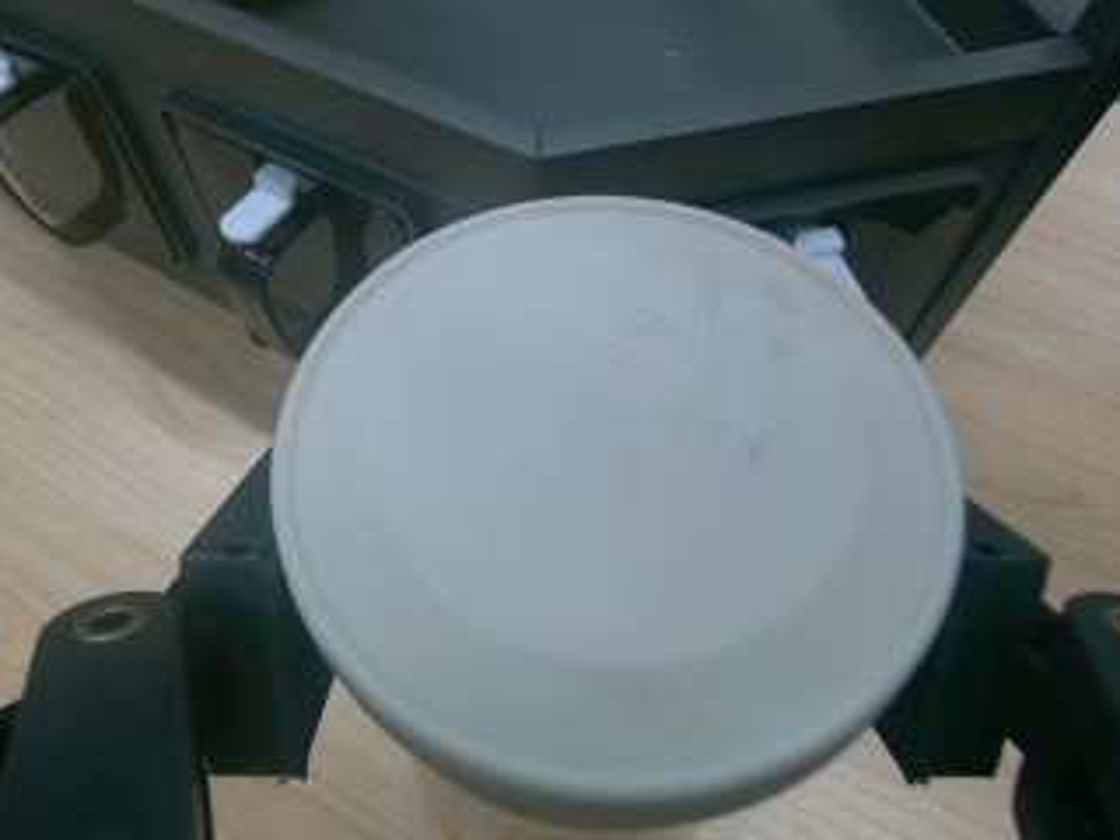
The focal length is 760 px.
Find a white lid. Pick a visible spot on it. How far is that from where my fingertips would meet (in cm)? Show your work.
Where the fingertips would meet: at (569, 465), depth ≈ 11.2 cm
White lid: at (621, 502), depth ≈ 6.9 cm
Ahead = object depth - fingertip depth = 6.9 - 11.2 = -4.3 cm
Right of the fingertips ≈ 0.1 cm
Down from the fingertips ≈ 0.1 cm
Straight-line distance = sqrt(ahead^2 + right^2 + down^2) = sqrt((-4.3)^2 + 0.1^2 + 0.1^2) = 4.3 cm
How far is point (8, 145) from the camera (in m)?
0.215
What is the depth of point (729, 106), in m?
0.144
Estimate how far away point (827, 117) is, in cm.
14.5
